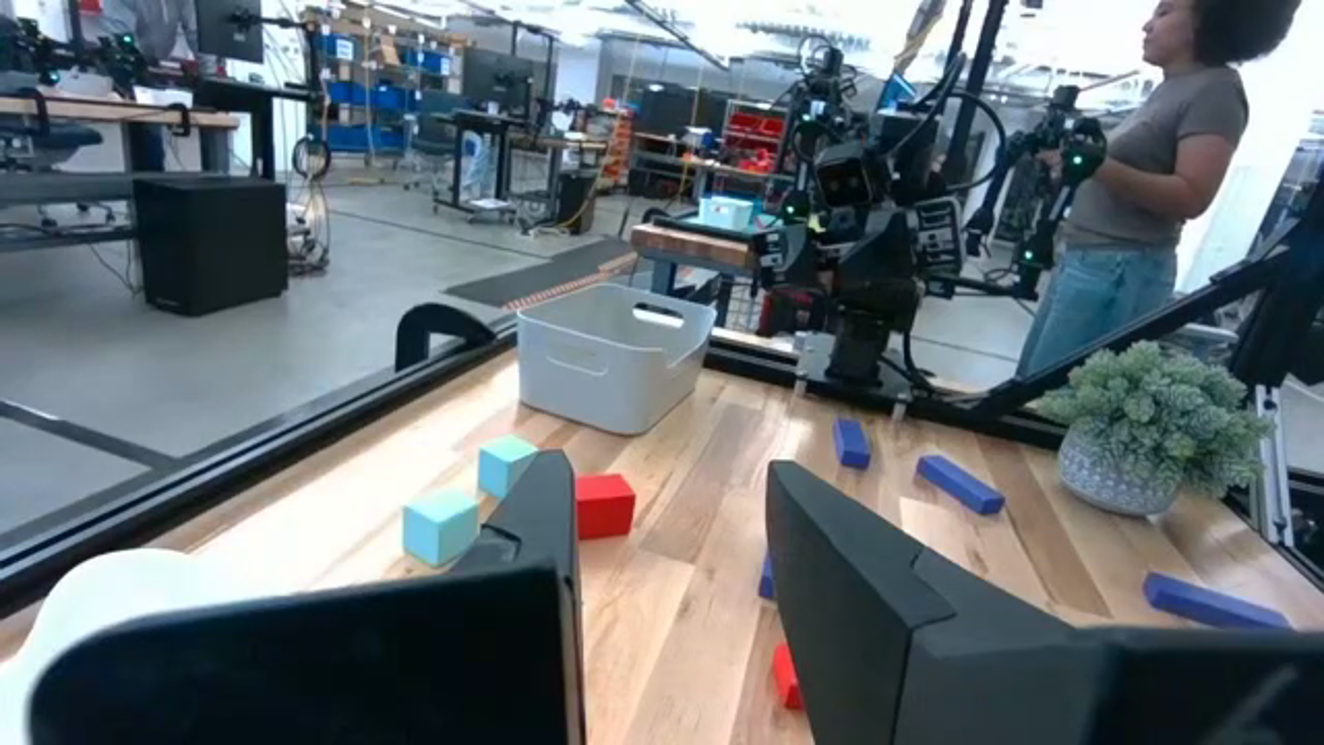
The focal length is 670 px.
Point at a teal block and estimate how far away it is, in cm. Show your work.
Position in the image: (507, 454)
Opposite edges: (484, 491), (516, 438)
Size in the image = √((516 - 484)² + (491 - 438)²) = 62 px
True size ≈ 4.1 cm
Distance from the camera = focal length × true size / size in the image = 670 × 4.1 / 62 = 44.3 cm
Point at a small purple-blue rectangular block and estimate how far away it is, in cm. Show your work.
Position in the image: (977, 495)
Opposite edges: (921, 460), (1000, 511)
Size in the image = √((1000 - 921)² + (511 - 460)²) = 94 px
True size ≈ 7.4 cm
Distance from the camera = focal length × true size / size in the image = 670 × 7.4 / 94 = 52.7 cm
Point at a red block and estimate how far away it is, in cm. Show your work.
Position in the image: (605, 495)
Opposite edges: (603, 474), (607, 536)
Size in the image = √((607 - 603)² + (536 - 474)²) = 62 px
True size ≈ 3.9 cm
Distance from the camera = focal length × true size / size in the image = 670 × 3.9 / 62 = 42.1 cm
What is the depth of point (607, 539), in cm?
42.3
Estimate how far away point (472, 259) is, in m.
4.321
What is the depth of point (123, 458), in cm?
189.2
